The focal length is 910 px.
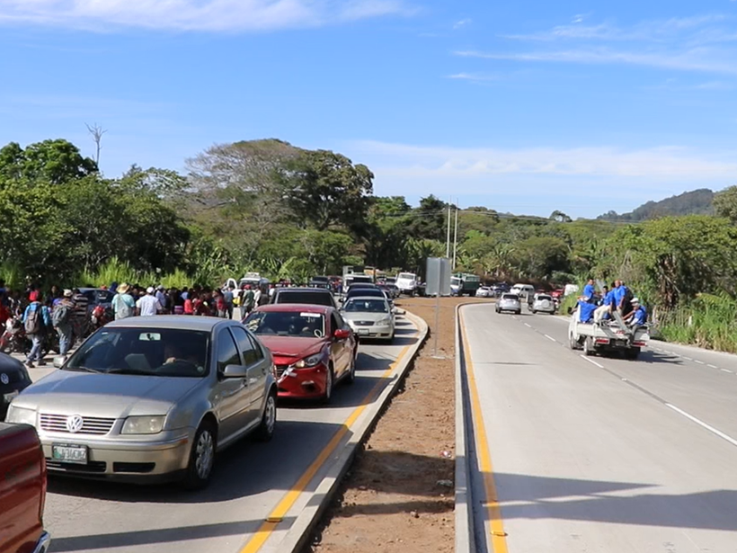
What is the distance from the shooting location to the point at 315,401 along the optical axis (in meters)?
14.4

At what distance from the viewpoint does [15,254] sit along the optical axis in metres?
30.7

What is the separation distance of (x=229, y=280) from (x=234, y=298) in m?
3.25

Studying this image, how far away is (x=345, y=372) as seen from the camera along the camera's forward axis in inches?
636

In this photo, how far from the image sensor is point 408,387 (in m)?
17.4

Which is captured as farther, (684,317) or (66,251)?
(684,317)

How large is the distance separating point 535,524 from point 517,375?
12.9m

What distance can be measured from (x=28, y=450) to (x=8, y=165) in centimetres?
6233

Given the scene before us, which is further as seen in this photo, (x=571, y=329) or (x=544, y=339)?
(x=544, y=339)

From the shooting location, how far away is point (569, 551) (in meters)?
7.06

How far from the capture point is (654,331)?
41174mm

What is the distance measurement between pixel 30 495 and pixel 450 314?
47.8m

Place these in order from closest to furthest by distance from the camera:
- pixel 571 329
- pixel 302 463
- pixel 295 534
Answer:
pixel 295 534 < pixel 302 463 < pixel 571 329

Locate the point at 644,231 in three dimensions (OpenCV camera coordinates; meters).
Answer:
(15.94, -2.59, 52.66)

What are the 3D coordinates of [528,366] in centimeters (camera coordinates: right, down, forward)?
(405, 227, 2305)

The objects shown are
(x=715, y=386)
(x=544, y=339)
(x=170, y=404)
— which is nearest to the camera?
(x=170, y=404)

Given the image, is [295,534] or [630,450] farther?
[630,450]

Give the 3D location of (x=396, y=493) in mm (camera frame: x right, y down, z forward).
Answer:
(271, 2077, 8753)

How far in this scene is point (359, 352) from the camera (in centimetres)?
2443

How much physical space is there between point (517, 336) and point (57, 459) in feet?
94.8

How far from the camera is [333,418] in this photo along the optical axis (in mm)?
13000

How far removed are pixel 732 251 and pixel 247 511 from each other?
44.5 m

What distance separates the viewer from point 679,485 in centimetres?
962
